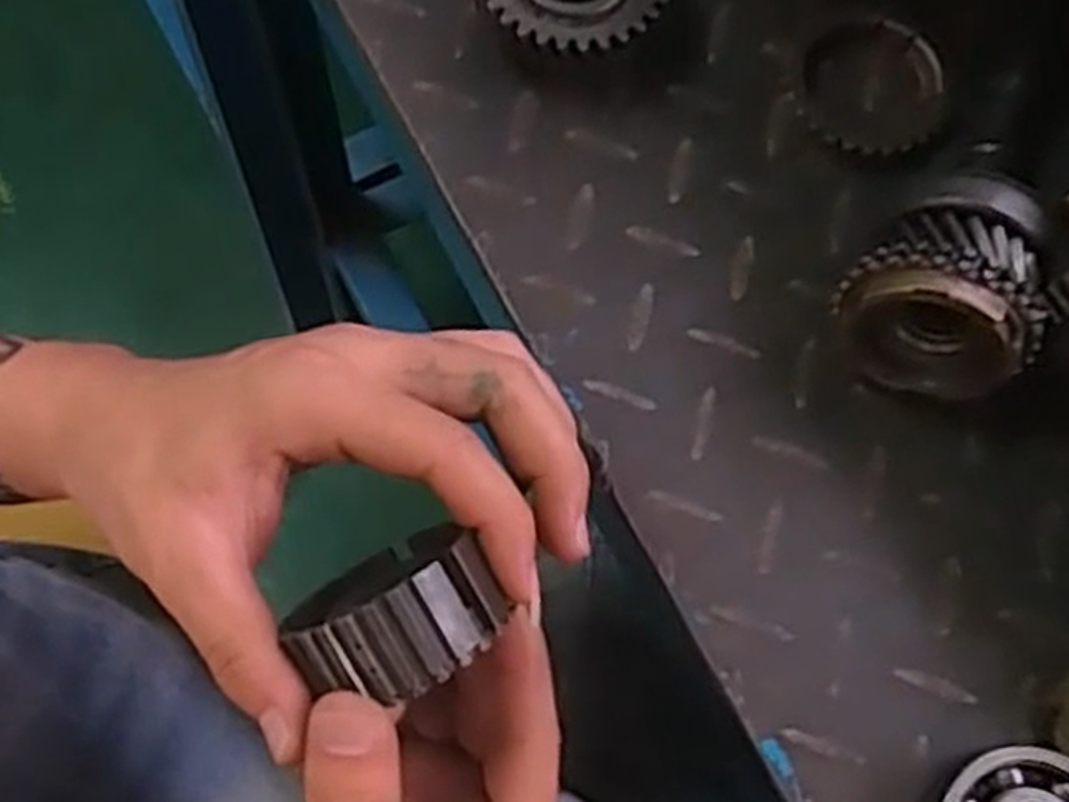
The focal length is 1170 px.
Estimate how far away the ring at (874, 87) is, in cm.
40.2
